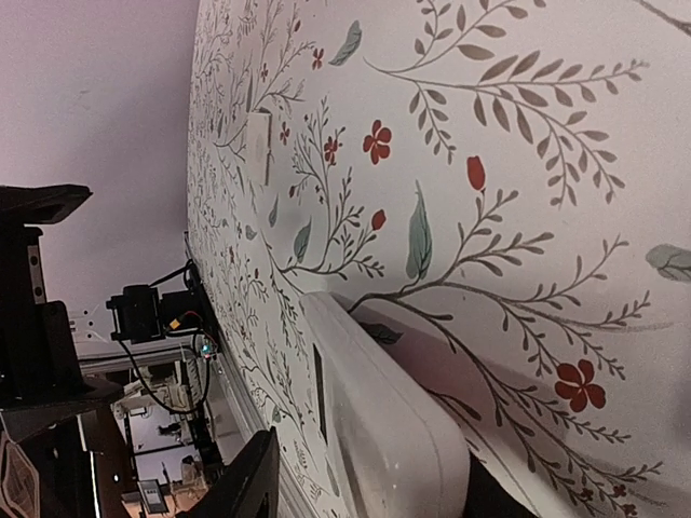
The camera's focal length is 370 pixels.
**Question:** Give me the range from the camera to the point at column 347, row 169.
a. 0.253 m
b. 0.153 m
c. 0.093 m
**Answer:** b

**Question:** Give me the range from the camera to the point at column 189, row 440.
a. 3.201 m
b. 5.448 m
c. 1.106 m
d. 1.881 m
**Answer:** a

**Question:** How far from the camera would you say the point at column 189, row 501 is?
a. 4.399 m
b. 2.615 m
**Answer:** b

